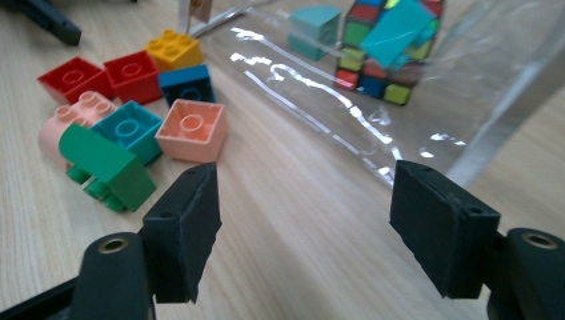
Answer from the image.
[request] Looking at this photo, what's the depth of the point at 101,126?
a: 6.8 inches b: 3.2 inches c: 1.5 inches
[reply] a
[request] Please tell me the depth of the point at 304,32 as seen from the camera.
a: 30.6 inches b: 9.1 inches c: 16.7 inches
[reply] b
[request] Please report the distance between the lens and the point at 132,67.
a: 8.2 inches b: 13.0 inches c: 5.1 inches d: 3.2 inches
[reply] a
[request] Say the depth of the point at 57,118.
a: 3.3 inches b: 7.0 inches
[reply] b
[request] Depth estimate for the point at 239,250, please.
a: 11.3 inches b: 5.9 inches
[reply] b
[request] Roughly how far is the point at 239,250 from the point at 101,126 in the actual scene?
a: 2.1 inches b: 4.4 inches
[reply] b
